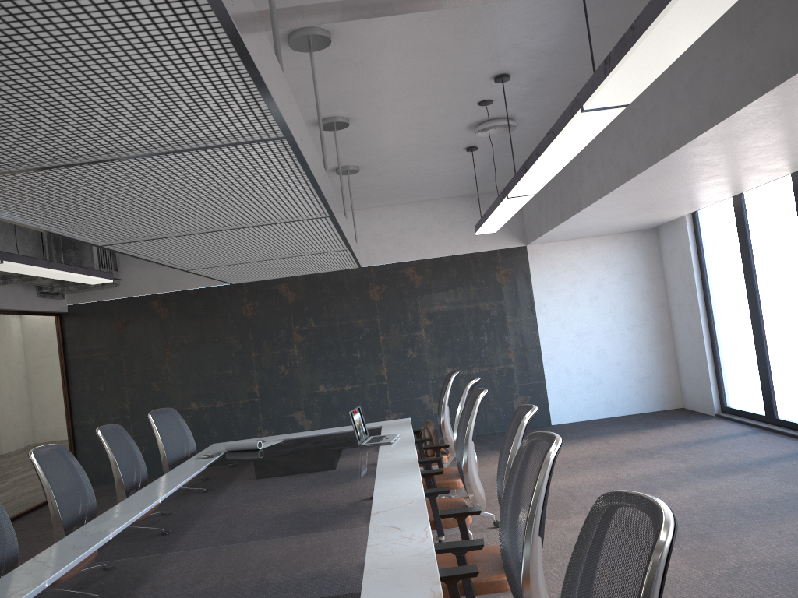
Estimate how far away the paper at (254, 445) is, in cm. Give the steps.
Edges: (225, 445), (282, 442)
Physical size ~ 50.1 cm
Apparent size = sqrt((282 - 225)**2 + (445 - 442)**2) = 57 px
Focal length ~ 690 px
Depth = focal length * physical size / apparent size = 690 * 50.1 / 57 = 606.5 cm
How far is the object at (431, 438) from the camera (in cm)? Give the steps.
Edges: (426, 420), (433, 456)
Physical size ~ 33.0 cm
Apparent size = sqrt((433 - 426)**2 + (456 - 420)**2) = 37 px
Depth = focal length * physical size / apparent size = 690 * 33.0 / 37 = 615.4 cm
